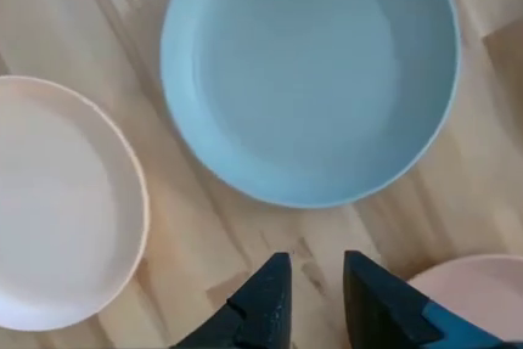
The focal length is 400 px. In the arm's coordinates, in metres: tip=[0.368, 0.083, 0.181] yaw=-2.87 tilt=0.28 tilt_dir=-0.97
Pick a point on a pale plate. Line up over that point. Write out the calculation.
Pale plate: pixel (23, 204)
Going straight down, the gripper lands at: (317, 205)
Gap right in the picture ≈ -0.227 m
Gap up in the picture ≈ -0.003 m
Picture right, in the arm's axes = (cos(yaw), sin(yaw)) = (cos(-2.87), sin(-2.87)) = (-0.963, -0.268)
Picture up, in the arm's axes = (-sin(yaw), cos(yaw)) = (0.268, -0.963)
Move = gap right × picture right + gap up × picture up = -0.227 × (-0.963, -0.268) + (-0.003) × (0.268, -0.963) = (0.218, 0.064) m
Goal = tip + move = (0.368, 0.083) + (0.218, 0.064) = (0.586, 0.147) m
Length of the move = √(0.218² + 0.064²) = 0.227 m
Lined up to begin with (within 0.02 m)? 0.227 ≥ 0.02, so no
